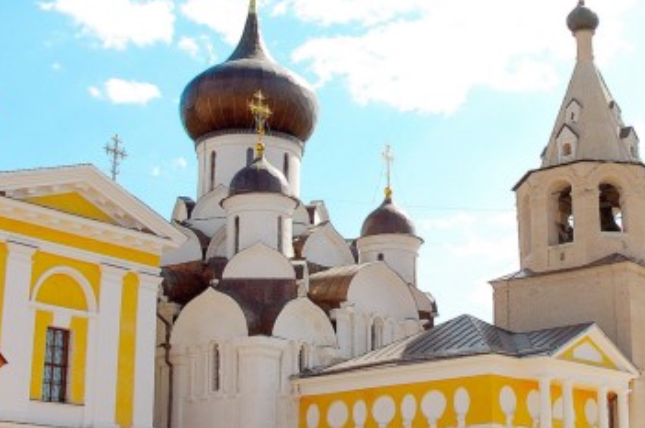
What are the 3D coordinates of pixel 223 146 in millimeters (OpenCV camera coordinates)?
(-2868, -2011, 35904)

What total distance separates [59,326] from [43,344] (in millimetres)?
561

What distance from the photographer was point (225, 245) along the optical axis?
1271 inches

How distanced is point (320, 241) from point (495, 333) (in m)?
10.4

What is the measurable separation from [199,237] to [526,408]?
42.2 feet

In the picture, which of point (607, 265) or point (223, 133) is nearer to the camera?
point (607, 265)

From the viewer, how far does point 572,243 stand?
29945mm

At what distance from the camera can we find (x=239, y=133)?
117ft

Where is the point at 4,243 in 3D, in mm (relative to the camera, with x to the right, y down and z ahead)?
(-6403, 564, 25621)

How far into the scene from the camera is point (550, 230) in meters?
30.7

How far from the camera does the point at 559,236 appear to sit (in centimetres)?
3084

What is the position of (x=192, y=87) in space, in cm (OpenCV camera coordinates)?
(-381, -376, 3612)

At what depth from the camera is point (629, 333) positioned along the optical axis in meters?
28.3

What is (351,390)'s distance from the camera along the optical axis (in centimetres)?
2732

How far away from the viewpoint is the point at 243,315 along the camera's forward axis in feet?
94.9

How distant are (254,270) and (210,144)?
282 inches

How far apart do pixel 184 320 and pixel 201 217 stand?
20.0ft

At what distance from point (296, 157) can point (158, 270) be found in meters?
8.56

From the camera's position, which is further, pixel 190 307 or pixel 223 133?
pixel 223 133

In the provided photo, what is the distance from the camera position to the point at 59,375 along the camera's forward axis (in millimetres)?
26400

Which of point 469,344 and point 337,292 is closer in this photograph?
point 469,344
